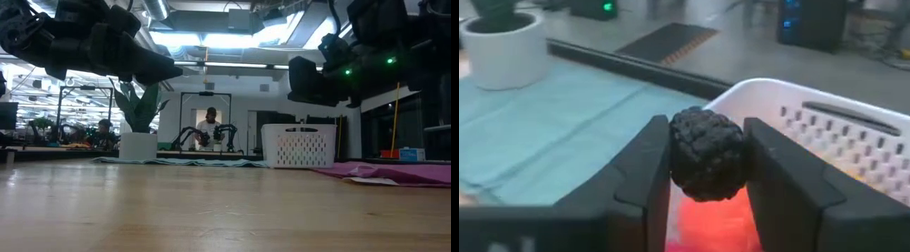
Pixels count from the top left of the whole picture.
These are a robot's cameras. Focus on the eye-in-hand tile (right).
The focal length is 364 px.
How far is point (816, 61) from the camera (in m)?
2.48
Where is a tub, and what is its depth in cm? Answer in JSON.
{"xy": [856, 138], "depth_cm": 24.9}
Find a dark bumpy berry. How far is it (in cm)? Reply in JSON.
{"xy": [709, 153], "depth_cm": 9.7}
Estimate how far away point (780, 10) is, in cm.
277.4
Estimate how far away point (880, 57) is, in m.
2.53
